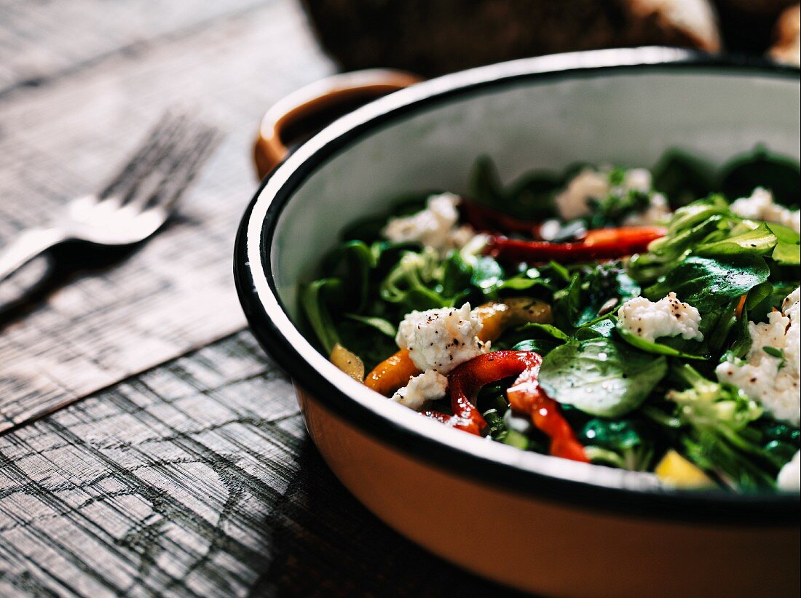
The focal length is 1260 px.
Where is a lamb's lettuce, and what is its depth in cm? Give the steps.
Location: (601, 375)
Edge pixels: (539, 374), (662, 377)
Size in the image = √((662 - 539)² + (377 - 374)²) = 123 px
True size ≈ 3.1 cm
Distance = focal length × true size / size in the image = 1260 × 3.1 / 123 = 31.8 cm
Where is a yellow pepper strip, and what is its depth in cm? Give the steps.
Location: (489, 332)
Edge pixels: (366, 383), (545, 303)
Size in the image = √((545 - 366)² + (383 - 303)²) = 196 px
True size ≈ 5.6 cm
Distance = focal length × true size / size in the image = 1260 × 5.6 / 196 = 36.0 cm
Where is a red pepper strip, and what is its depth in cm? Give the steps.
Location: (579, 249)
Edge pixels: (489, 254), (664, 233)
Size in the image = √((664 - 489)² + (254 - 233)²) = 176 px
True size ≈ 5.4 cm
Distance = focal length × true size / size in the image = 1260 × 5.4 / 176 = 38.7 cm
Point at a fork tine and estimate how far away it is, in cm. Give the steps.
Location: (175, 168)
Edge pixels: (139, 208), (211, 126)
Size in the image = √((211 - 139)² + (208 - 126)²) = 109 px
True size ≈ 4.1 cm
Distance = focal length × true size / size in the image = 1260 × 4.1 / 109 = 47.4 cm
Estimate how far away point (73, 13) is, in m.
0.63
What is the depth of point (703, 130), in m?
0.43
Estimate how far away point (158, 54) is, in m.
0.58
